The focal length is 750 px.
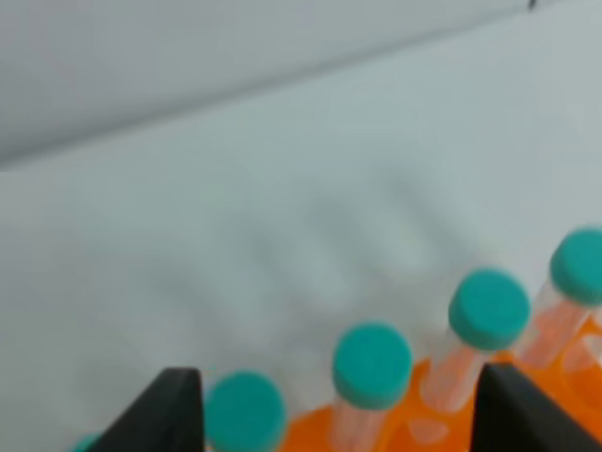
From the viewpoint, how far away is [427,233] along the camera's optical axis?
0.299 m

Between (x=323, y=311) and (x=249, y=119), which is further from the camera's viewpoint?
(x=249, y=119)

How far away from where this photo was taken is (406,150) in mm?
320

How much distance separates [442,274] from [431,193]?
38 mm

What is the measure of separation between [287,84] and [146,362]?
14.0cm

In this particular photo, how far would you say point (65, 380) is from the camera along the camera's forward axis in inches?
9.98

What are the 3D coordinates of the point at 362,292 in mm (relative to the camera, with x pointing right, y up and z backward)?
(23, -25, -282)

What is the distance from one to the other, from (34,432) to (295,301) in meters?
0.098

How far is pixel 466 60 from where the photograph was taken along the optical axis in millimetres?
353

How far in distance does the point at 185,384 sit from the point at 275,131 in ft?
0.711

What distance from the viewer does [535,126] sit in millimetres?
336

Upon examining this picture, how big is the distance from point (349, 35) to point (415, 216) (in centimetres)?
8.8

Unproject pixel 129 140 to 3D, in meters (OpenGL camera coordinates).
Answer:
(-0.070, 0.035, -0.310)

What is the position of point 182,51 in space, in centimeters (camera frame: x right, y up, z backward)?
(-4.6, 6.8, -29.7)

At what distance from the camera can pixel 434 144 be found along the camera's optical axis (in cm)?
32.4

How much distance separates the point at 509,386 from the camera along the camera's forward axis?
10.9 cm

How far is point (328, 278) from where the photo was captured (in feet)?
0.933

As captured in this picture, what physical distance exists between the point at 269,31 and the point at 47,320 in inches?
5.58

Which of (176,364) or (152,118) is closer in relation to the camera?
(176,364)

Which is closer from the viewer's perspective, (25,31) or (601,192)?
(25,31)

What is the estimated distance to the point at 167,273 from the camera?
0.279 m
